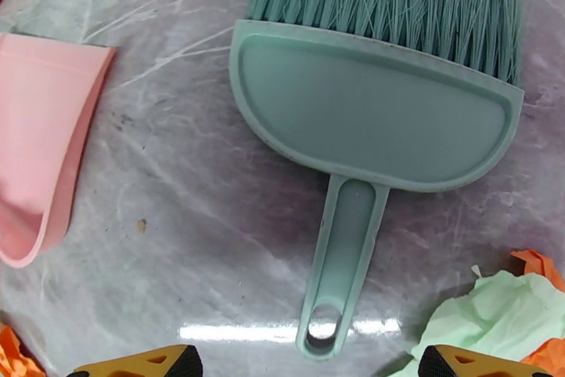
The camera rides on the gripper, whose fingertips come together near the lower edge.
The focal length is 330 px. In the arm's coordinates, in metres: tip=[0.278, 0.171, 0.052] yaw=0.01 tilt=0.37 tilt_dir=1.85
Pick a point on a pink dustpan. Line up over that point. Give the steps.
Pink dustpan: at (43, 83)
Going straight down, the gripper lands at: (324, 302)
Offset right in the image ≈ -0.166 m
Offset up in the image ≈ 0.114 m
Image right, in the arm's axes = (cos(yaw), sin(yaw)) = (cos(0.01), sin(0.01)) = (1.000, 0.010)
Image up, in the arm's axes = (-sin(yaw), cos(yaw)) = (-0.010, 1.000)
Move = offset right × image right + offset up × image up = -0.166 × (1.000, 0.010) + 0.114 × (-0.010, 1.000) = (-0.167, 0.112) m
New position = tip + move = (0.278, 0.171) + (-0.167, 0.112) = (0.111, 0.283) m
Distance to move = √((-0.167)² + 0.112²) = 0.201 m
Already lined up (within 0.02 m)? 0.201 ≥ 0.02, so no
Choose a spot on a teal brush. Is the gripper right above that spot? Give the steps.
Teal brush: at (373, 70)
Going straight down, the gripper lands at: (324, 302)
Offset right in the image ≈ 0.020 m
Offset up in the image ≈ 0.095 m
Image right, in the arm's axes = (cos(yaw), sin(yaw)) = (cos(0.01), sin(0.01)) = (1.000, 0.010)
Image up, in the arm's axes = (-sin(yaw), cos(yaw)) = (-0.010, 1.000)
Move = offset right × image right + offset up × image up = 0.020 × (1.000, 0.010) + 0.095 × (-0.010, 1.000) = (0.019, 0.095) m
New position = tip + move = (0.278, 0.171) + (0.019, 0.095) = (0.297, 0.266) m
Distance to move = √(0.019² + 0.095²) = 0.097 m
Lined up (within 0.02 m)? 0.097 ≥ 0.02, so no
